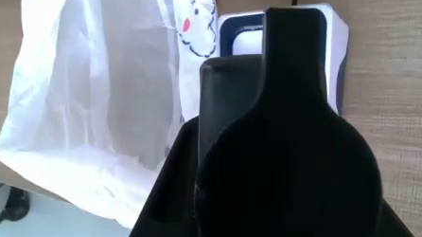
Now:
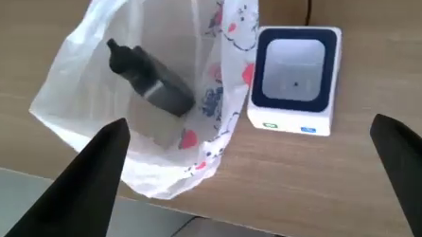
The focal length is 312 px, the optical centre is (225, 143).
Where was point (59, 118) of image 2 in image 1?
[28, 154]
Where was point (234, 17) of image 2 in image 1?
[186, 11]
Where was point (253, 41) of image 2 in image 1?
[211, 43]
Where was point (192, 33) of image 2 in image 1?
[162, 24]
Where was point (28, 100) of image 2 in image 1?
hidden
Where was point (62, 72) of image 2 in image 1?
[23, 101]
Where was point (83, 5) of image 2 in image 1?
hidden
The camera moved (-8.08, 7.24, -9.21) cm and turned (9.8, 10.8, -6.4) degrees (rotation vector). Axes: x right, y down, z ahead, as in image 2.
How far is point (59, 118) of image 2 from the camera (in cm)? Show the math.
Same point in image 1: (28, 154)
Lens distortion: small
Corrected for the turn = (28, 154) rotated by (-9.8, -10.8, 6.4) degrees = (-74, 185)
Disparity in x = -74 - 59 = -133 px
Pixels from centre = -74 - 225 = -299 px
Depth = (focal length · move right - pixels from centre · move ahead) / disparity = (312 · (-8.08) - (-299) · (-9.21)) / (-133) = (-2520.96 - 2753.79) / (-133) = -5274.75 / (-133) = 39.7 cm
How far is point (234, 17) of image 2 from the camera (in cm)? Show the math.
Same point in image 1: (186, 11)
Lens distortion: small
Corrected for the turn = (186, 11) rotated by (-9.8, -10.8, 6.4) degrees = (140, 60)
Disparity in x = 140 - 234 = -94 px
Pixels from centre = 140 - 225 = -85 px
Depth = (focal length · move right - pixels from centre · move ahead) / disparity = (312 · (-8.08) - (-85) · (-9.21)) / (-94) = (-2520.96 - 782.85) / (-94) = -3303.81 / (-94) = 35.1 cm
